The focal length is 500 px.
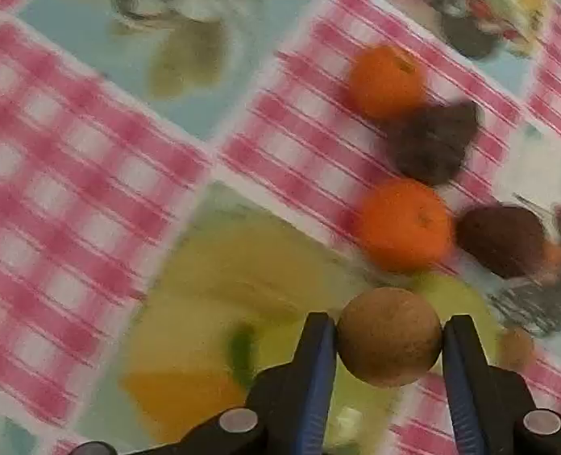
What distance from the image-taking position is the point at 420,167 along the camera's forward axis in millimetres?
202

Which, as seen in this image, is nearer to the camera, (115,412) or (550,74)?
(115,412)

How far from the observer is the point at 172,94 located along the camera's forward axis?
0.667 ft

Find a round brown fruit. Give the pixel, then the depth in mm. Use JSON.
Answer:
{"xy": [389, 333], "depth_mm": 110}

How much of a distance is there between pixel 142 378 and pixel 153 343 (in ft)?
0.047

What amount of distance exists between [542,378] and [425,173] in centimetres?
12.4

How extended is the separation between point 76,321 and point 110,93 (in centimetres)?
9.3

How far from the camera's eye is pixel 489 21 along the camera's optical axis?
26.1 centimetres

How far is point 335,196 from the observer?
213mm

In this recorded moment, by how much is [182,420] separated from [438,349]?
0.106 meters

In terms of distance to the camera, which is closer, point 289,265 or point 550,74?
point 289,265

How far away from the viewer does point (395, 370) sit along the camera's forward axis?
0.366ft

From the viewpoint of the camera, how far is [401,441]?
19.4cm

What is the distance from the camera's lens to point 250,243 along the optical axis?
19.8cm

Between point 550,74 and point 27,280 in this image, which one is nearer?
point 27,280

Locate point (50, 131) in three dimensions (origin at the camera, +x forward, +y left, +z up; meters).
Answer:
(0.186, 0.096, 0.037)

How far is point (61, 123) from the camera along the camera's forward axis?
188mm

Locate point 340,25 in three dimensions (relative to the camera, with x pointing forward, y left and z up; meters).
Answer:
(0.234, -0.028, 0.101)
